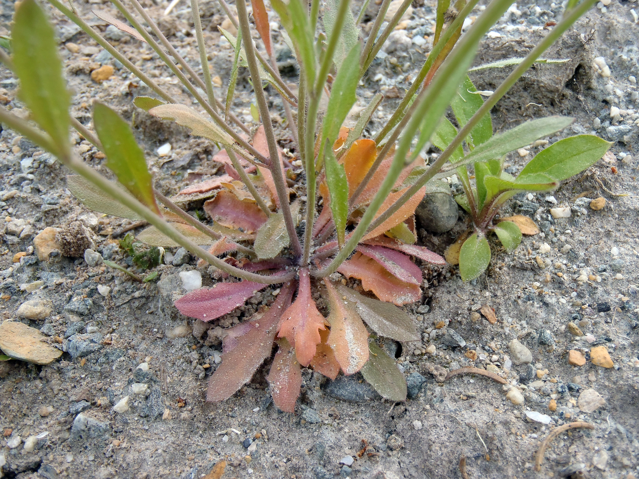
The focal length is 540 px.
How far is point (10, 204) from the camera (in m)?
0.138
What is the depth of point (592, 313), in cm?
11.5
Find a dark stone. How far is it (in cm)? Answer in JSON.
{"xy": [351, 389], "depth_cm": 11.2}
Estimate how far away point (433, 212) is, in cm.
13.0
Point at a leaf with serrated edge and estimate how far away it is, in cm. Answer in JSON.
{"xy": [248, 350], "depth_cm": 11.3}
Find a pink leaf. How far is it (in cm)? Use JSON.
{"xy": [216, 299], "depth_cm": 11.6}
